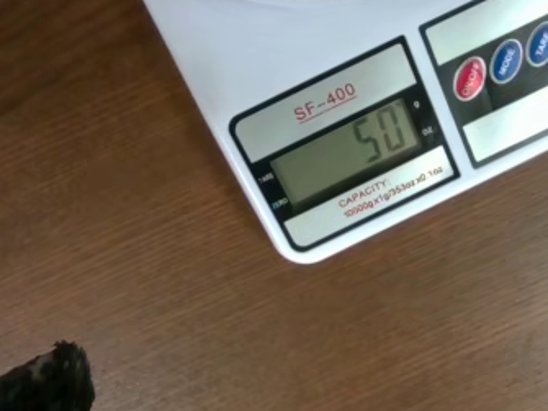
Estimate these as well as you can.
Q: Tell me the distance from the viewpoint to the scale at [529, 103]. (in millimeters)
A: 182
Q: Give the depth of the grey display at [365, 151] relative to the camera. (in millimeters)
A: 187
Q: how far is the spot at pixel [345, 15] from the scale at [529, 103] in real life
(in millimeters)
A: 74
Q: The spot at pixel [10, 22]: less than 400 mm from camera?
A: yes
